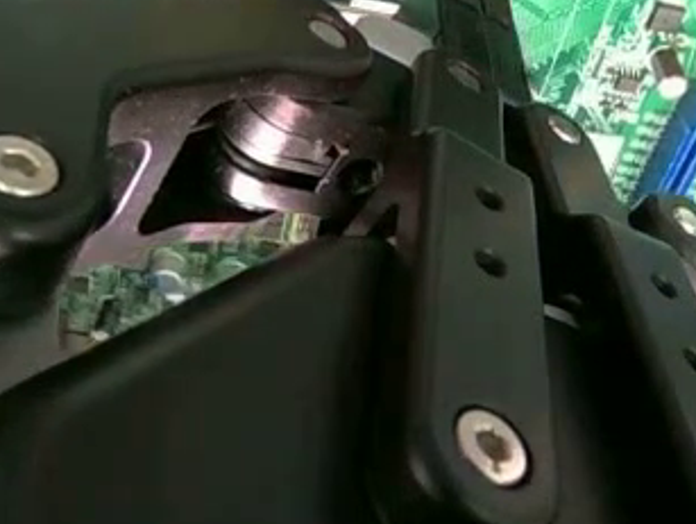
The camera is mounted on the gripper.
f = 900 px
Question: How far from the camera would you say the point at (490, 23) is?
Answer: about 15.6 cm

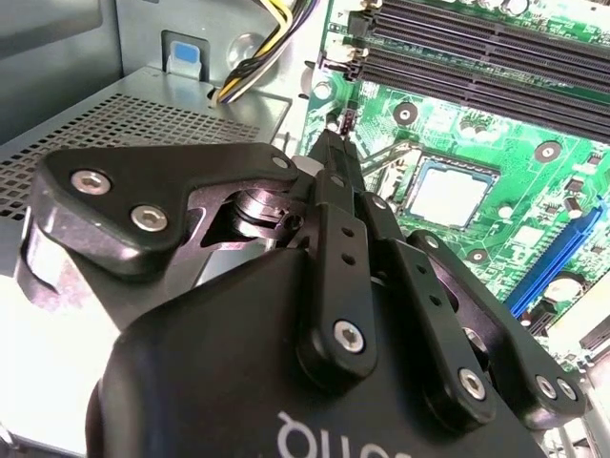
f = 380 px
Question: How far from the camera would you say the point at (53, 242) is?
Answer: about 7.0 cm

